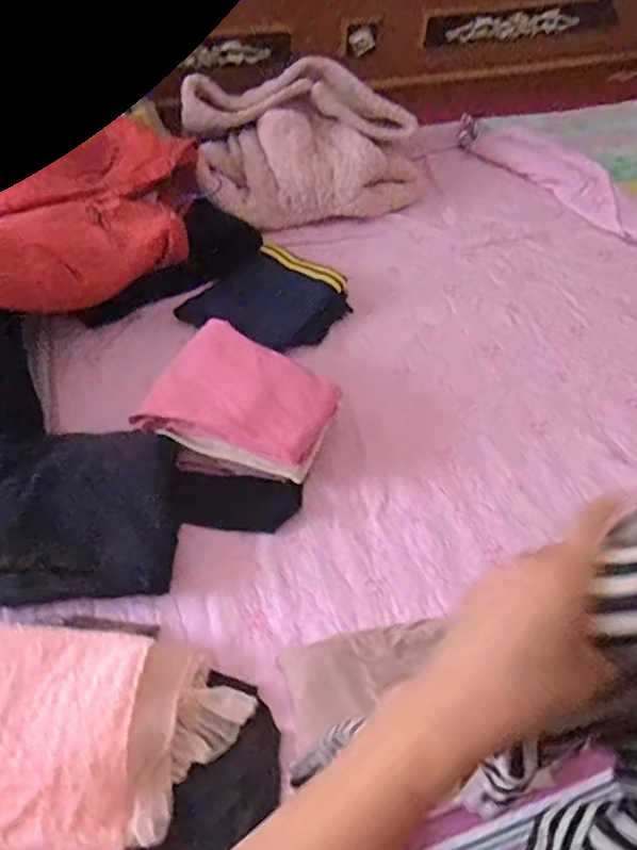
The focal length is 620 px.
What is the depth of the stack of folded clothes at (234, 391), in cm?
101.0
